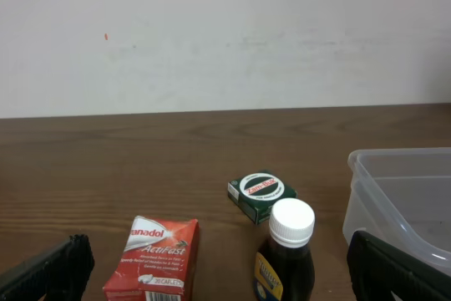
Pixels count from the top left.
From the image, the width of the white cap is estimated at 3 cm.
Of the small green box and the bottle, the shallower in depth is the bottle.
Looking through the camera, the white cap is about 18 cm away.
Measured in 3D, the distance from the small green box at x=258, y=189 to the bottle at x=284, y=272 is 15 cm.
